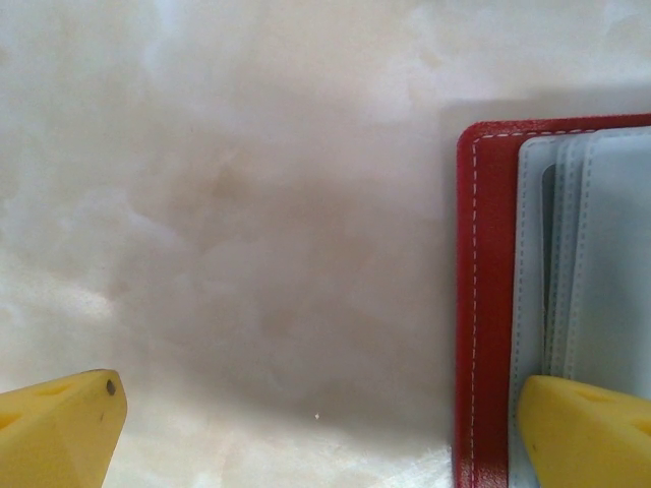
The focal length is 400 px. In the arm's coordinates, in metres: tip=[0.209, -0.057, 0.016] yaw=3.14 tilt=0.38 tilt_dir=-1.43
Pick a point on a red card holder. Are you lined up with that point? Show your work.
Red card holder: at (489, 144)
Where the gripper would land: (324, 378)
Gap right in the picture ~ 0.037 m
Gap up in the picture ~ 0.058 m
Picture right, in the arm's axes = (cos(yaw), sin(yaw)) = (cos(3.14), sin(3.14)) = (-1.000, 0.002)
Picture up, in the arm's axes = (-sin(yaw), cos(yaw)) = (-0.002, -1.000)
Move = gap right * picture right + gap up * picture up = 0.037 * (-1.000, 0.002) + 0.058 * (-0.002, -1.000) = (-0.037, -0.058) m
Goal = tip + move = (0.209, -0.057) + (-0.037, -0.058) = (0.172, -0.115) m
Length of the move = sqrt((-0.037)**2 + (-0.058)**2) = 0.069 m
Lined up (within 0.02 m)? 0.069 >= 0.02, so no
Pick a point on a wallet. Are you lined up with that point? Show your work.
Wallet: at (554, 200)
Where the gripper would land: (324, 378)
Gap right in the picture ~ 0.050 m
Gap up in the picture ~ 0.045 m
Picture right, in the arm's axes = (cos(yaw), sin(yaw)) = (cos(3.14), sin(3.14)) = (-1.000, 0.002)
Picture up, in the arm's axes = (-sin(yaw), cos(yaw)) = (-0.002, -1.000)
Move = gap right * picture right + gap up * picture up = 0.050 * (-1.000, 0.002) + 0.045 * (-0.002, -1.000) = (-0.050, -0.045) m
Goal = tip + move = (0.209, -0.057) + (-0.050, -0.045) = (0.159, -0.102) m
Length of the move = sqrt((-0.050)**2 + (-0.045)**2) = 0.067 m
Lined up (within 0.02 m)? 0.067 >= 0.02, so no
